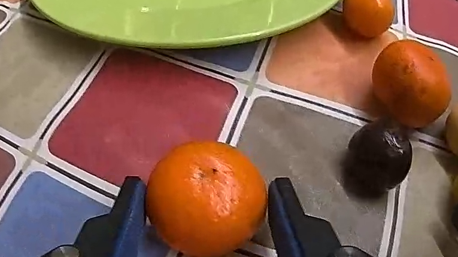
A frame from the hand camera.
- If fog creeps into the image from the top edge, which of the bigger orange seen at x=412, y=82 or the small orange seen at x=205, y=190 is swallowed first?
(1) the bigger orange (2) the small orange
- (1)
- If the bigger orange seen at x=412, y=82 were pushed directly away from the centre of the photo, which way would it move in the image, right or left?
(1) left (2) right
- (2)
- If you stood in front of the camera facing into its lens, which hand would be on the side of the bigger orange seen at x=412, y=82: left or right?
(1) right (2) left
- (2)
